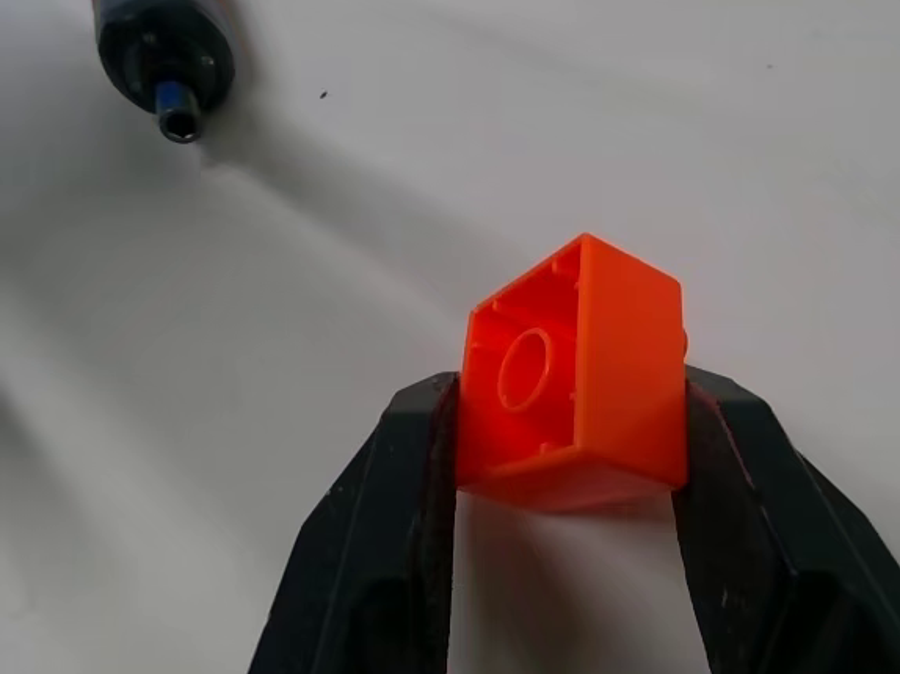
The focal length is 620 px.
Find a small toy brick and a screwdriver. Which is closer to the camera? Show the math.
Small toy brick: at (576, 376), depth ≈ 8.3 cm
Screwdriver: at (157, 33), depth ≈ 16.5 cm
Depths: 8.3 < 16.5
Closer: small toy brick
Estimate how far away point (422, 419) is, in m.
0.077
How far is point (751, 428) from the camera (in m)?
0.072
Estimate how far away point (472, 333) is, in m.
0.099
